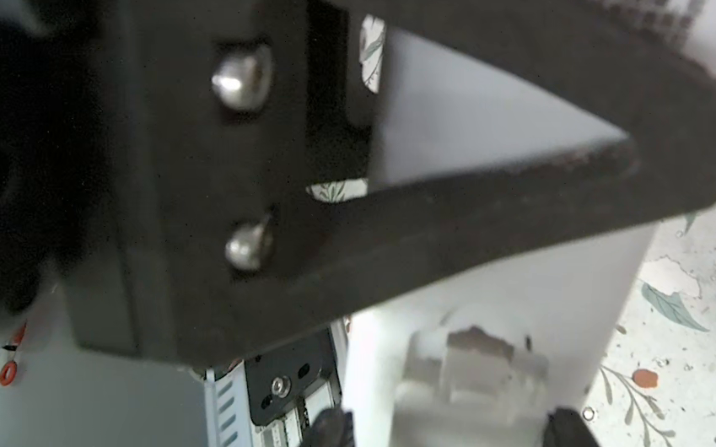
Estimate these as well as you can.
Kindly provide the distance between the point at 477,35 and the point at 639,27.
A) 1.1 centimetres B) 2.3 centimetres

B) 2.3 centimetres

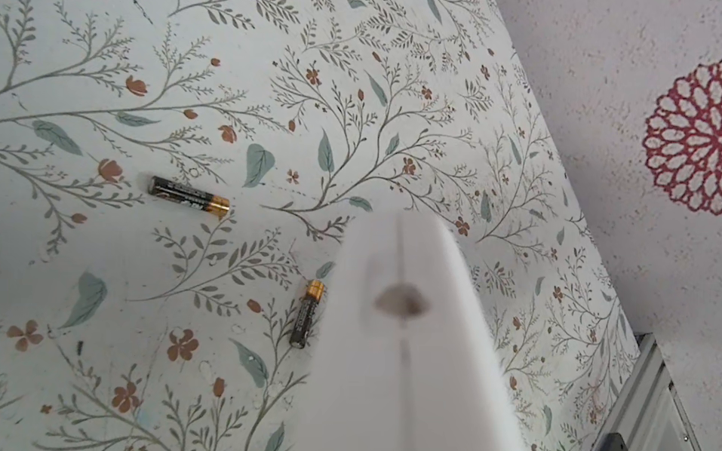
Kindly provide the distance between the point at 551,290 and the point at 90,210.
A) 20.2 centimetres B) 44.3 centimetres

B) 44.3 centimetres

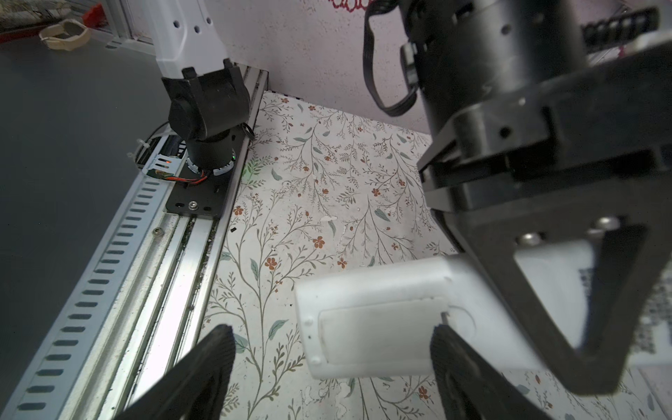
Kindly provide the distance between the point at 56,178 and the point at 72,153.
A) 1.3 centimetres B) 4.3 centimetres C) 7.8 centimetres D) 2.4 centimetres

B) 4.3 centimetres

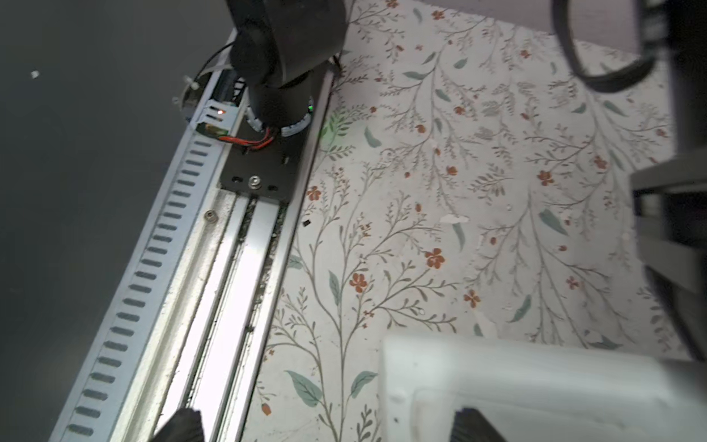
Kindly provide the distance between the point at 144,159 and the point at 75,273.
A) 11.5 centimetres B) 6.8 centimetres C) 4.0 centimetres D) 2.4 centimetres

A) 11.5 centimetres

